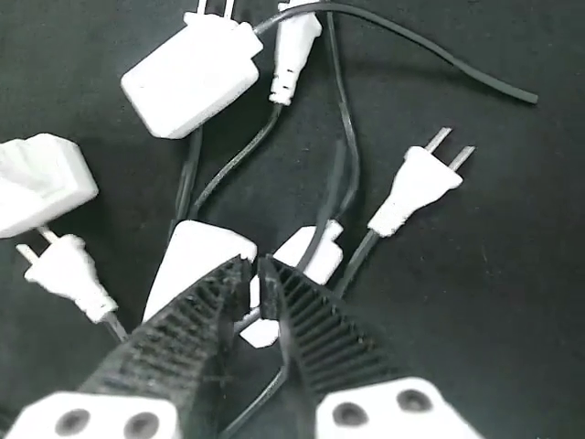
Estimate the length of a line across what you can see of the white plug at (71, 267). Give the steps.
Physical size ~ 2.1 cm
Endpoints: (56, 293), (83, 250)
Size in the image = sqrt((83 - 56)**2 + (293 - 250)**2) = 51 px
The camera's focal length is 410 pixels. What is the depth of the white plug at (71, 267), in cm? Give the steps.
Distance from the camera = focal length * physical size / size in the image = 410 * 2.1 / 51 = 16.9 cm
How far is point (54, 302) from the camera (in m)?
0.195
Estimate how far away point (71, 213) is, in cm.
19.6
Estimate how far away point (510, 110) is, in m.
0.183
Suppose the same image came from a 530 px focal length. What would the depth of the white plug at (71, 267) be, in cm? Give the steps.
Distance from the camera = focal length * physical size / size in the image = 530 * 2.1 / 51 = 21.8 cm
